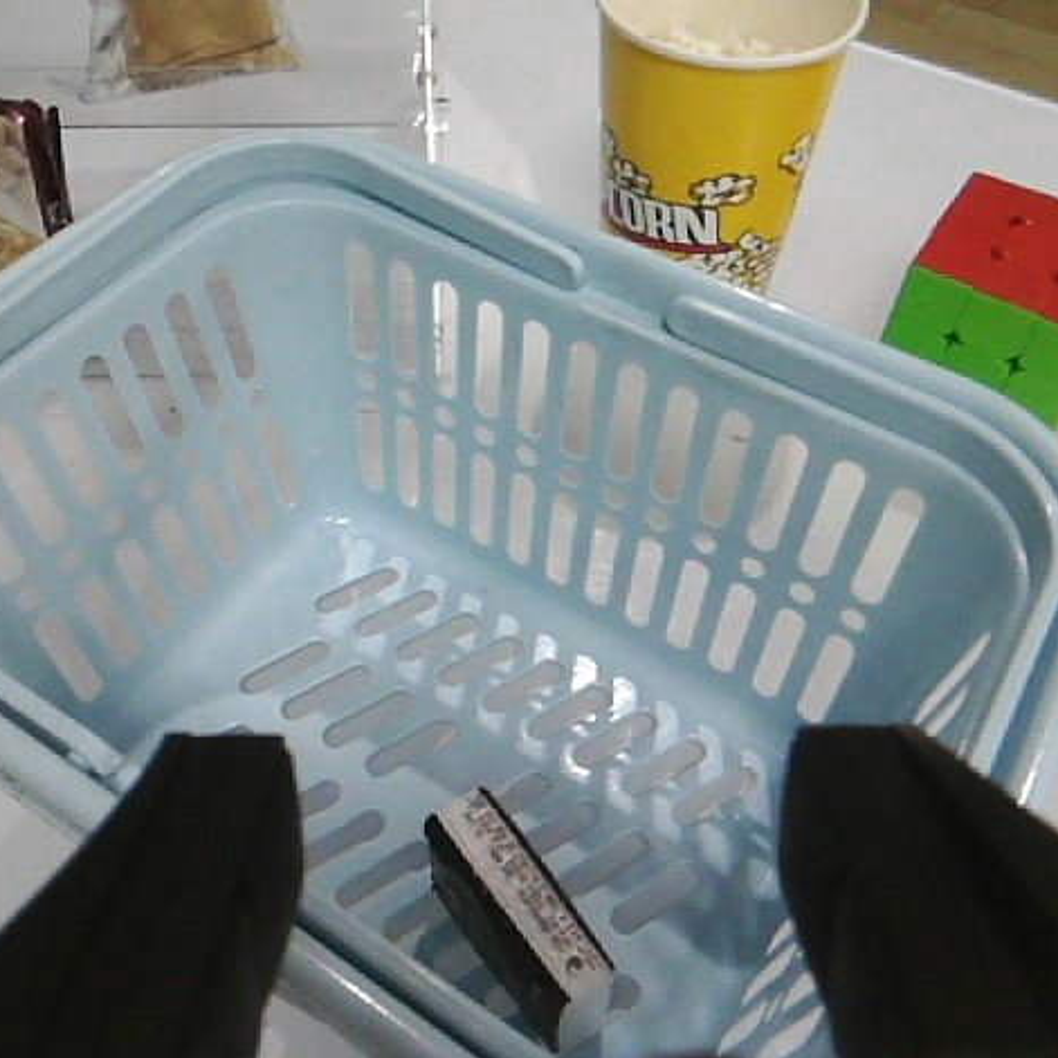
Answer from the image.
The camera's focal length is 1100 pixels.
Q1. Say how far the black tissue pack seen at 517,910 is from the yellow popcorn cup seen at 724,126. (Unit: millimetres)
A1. approx 319 mm

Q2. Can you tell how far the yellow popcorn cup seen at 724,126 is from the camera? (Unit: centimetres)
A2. Depth: 46 cm.

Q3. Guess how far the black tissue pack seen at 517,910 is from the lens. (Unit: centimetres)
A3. Somewhere near 34 cm.

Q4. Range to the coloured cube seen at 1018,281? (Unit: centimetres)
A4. About 48 cm.

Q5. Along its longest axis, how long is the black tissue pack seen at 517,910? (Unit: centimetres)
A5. It's about 8 cm long.

